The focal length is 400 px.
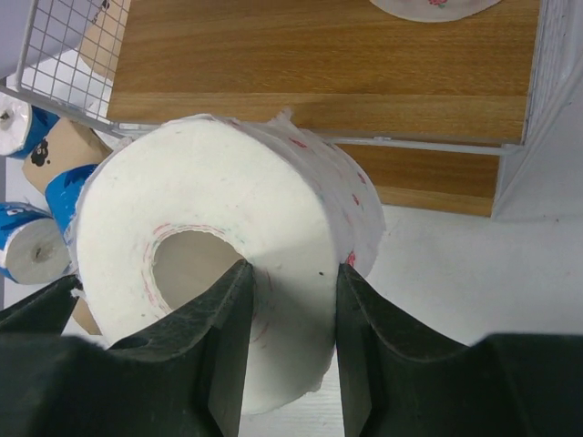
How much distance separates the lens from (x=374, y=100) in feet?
0.722

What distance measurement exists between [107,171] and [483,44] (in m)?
0.187

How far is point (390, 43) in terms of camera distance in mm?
219

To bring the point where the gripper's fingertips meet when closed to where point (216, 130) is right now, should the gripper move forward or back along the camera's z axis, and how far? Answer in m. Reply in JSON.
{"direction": "back", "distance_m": 0.020}

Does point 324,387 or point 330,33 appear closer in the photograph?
point 330,33

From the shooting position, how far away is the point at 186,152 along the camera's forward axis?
133 millimetres

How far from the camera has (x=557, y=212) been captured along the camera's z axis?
391mm

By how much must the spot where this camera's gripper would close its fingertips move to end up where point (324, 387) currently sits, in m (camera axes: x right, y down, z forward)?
(0.039, 0.184, 0.322)

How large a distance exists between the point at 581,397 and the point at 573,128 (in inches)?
18.16

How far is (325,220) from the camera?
126 millimetres

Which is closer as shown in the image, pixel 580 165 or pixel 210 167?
pixel 210 167

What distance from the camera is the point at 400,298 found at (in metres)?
0.446

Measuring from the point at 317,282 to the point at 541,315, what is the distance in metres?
0.361

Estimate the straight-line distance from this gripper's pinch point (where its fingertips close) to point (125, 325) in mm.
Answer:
70

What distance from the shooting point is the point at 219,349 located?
83 mm

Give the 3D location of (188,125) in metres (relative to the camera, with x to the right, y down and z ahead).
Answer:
(-0.034, -0.031, 0.131)

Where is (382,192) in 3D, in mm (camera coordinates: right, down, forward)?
(105, -30, 455)

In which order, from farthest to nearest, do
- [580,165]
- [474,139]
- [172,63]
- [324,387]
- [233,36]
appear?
[324,387]
[580,165]
[172,63]
[233,36]
[474,139]

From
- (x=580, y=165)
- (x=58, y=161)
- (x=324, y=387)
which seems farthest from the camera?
(x=58, y=161)

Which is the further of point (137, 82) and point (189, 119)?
point (137, 82)

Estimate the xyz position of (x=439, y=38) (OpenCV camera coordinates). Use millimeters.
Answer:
(79, -96, 208)

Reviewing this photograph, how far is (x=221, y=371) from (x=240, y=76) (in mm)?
218

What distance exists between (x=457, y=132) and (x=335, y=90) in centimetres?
7.3

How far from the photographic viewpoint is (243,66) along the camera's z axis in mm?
260

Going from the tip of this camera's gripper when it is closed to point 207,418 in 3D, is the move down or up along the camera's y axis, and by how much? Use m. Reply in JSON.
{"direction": "down", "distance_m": 0.019}

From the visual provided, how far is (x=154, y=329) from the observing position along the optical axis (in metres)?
0.082

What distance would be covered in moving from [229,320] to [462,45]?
0.189m
